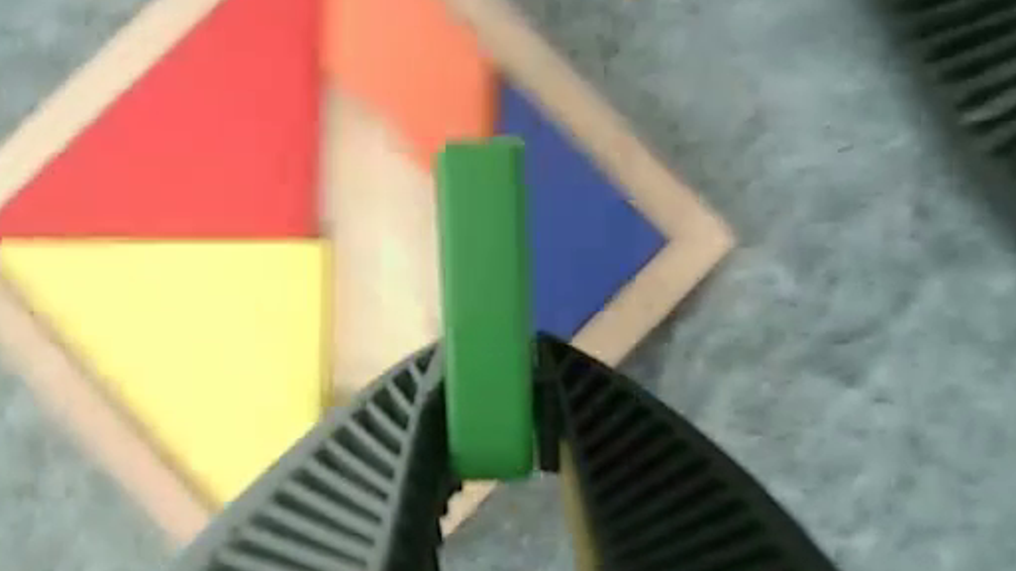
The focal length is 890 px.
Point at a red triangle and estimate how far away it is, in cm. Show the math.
Pixel: (204, 153)
Opposite edges: (145, 74), (295, 235)
Apparent size = sqrt((295 - 145)^2 + (235 - 74)^2) = 220 px
Physical size ≈ 4.6 cm
Distance from the camera = focal length * physical size / apparent size = 890 * 4.6 / 220 = 18.6 cm
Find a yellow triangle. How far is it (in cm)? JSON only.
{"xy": [204, 336], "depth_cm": 18.1}
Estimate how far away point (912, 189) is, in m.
0.19
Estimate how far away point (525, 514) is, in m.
0.18
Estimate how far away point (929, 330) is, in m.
0.19
